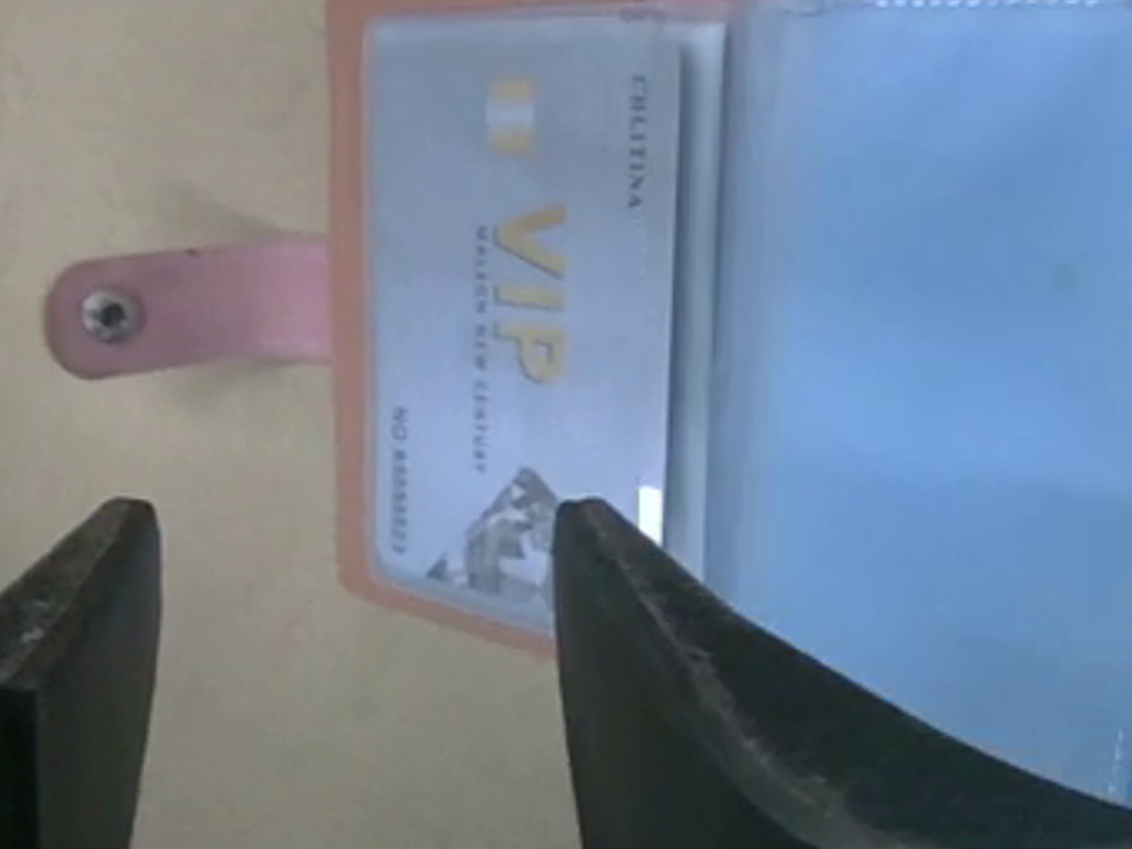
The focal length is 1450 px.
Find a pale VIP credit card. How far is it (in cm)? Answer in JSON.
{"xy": [524, 108], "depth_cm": 21.9}
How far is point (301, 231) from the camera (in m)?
0.26
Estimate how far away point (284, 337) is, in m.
0.26
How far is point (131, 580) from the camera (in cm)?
12.8
